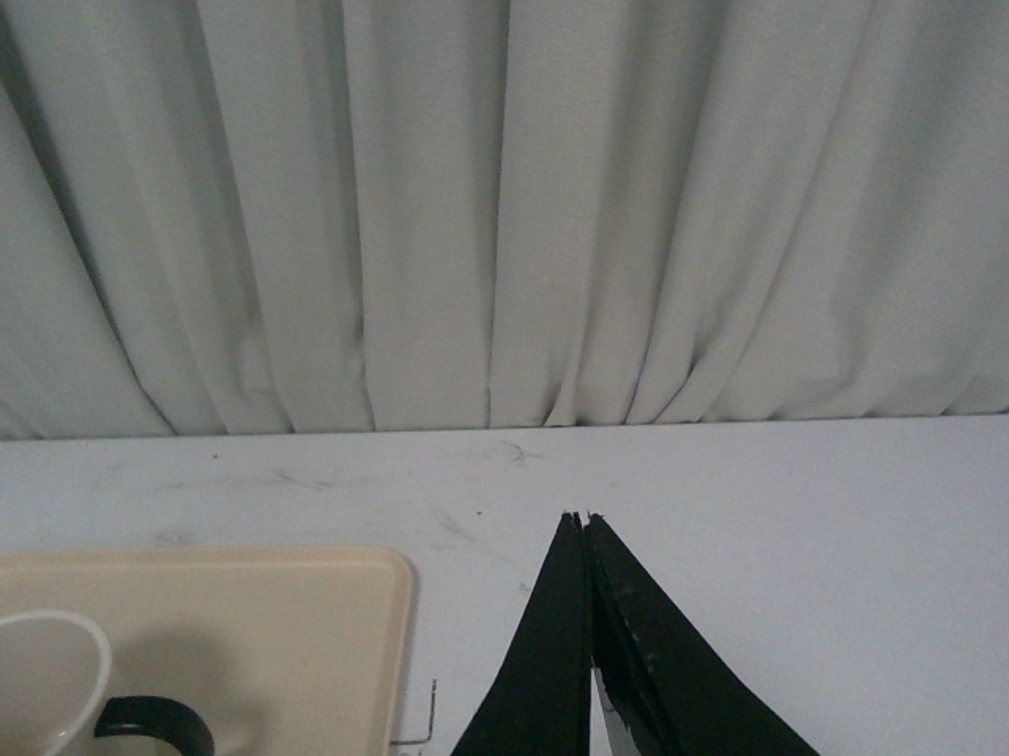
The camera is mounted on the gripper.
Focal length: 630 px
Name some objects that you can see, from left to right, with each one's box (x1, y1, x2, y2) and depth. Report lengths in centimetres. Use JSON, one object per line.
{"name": "beige tray", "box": [0, 547, 411, 756], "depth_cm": 37.4}
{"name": "gray curtain", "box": [0, 0, 1009, 438], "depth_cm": 42.1}

